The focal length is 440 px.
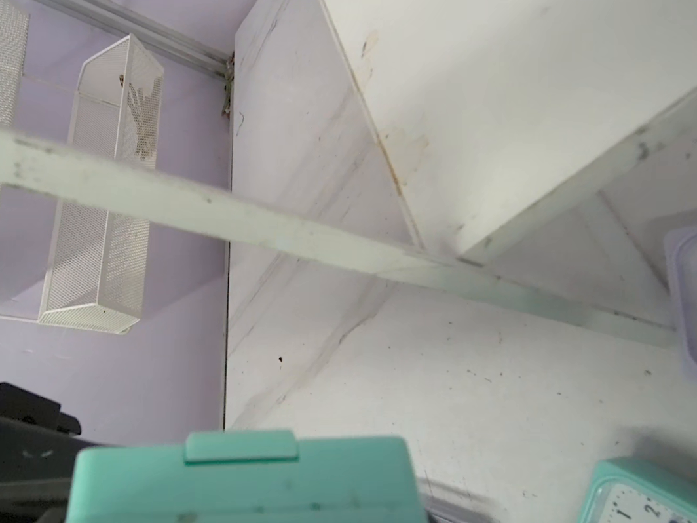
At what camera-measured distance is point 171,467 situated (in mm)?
66

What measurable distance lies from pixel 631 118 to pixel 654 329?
0.156 metres

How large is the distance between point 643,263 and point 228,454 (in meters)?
0.251

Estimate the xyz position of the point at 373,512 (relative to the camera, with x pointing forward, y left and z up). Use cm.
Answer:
(7.1, -0.3, -3.7)

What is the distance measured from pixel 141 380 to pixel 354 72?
50.9cm

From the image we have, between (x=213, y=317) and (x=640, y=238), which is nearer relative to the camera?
(x=640, y=238)

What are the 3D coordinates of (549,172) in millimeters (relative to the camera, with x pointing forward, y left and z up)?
(123, -45, 19)

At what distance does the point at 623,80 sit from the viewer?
11.7cm

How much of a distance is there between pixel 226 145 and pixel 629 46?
0.707 m

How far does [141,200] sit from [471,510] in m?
0.290

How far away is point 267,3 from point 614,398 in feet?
2.055

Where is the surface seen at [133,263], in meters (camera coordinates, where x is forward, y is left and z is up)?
(0.454, 0.241, -0.001)

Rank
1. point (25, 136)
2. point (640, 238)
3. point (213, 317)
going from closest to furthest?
1. point (25, 136)
2. point (640, 238)
3. point (213, 317)

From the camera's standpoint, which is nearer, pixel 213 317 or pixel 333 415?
pixel 333 415

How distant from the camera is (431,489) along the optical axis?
0.317m

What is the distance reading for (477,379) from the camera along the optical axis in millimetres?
311

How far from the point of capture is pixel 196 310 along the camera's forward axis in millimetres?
632

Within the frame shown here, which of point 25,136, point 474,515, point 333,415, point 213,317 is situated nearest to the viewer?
point 25,136

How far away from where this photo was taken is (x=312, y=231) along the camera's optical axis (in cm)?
10.2

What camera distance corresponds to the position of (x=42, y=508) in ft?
0.299

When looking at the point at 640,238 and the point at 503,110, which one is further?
the point at 640,238

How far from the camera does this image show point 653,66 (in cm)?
11.3

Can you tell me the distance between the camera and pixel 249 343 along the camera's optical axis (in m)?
0.527
